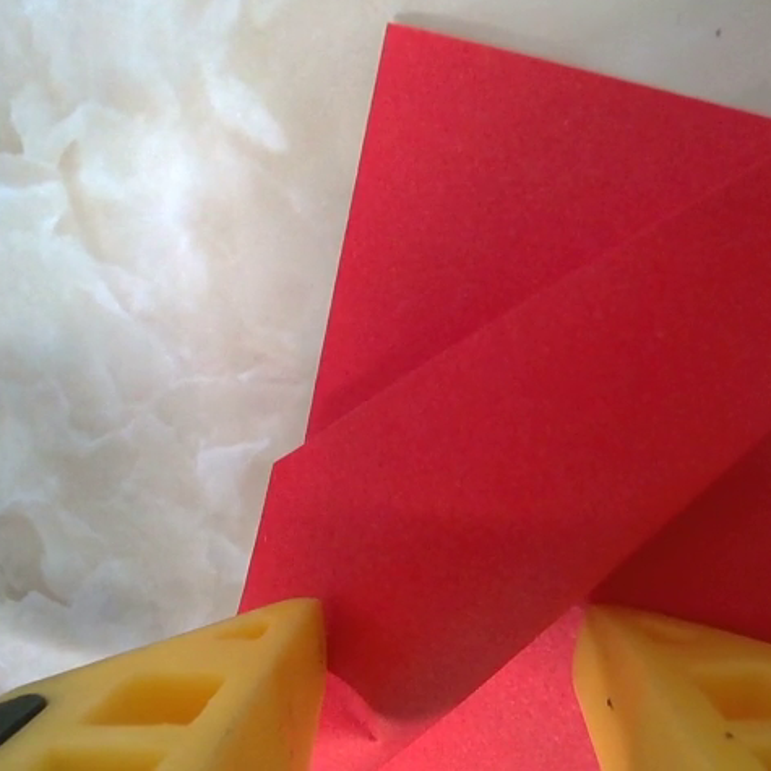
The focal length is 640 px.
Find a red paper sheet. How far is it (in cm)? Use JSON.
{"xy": [461, 507], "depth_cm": 8.8}
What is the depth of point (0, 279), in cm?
14.1
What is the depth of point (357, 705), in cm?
10.0
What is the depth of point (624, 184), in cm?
7.3
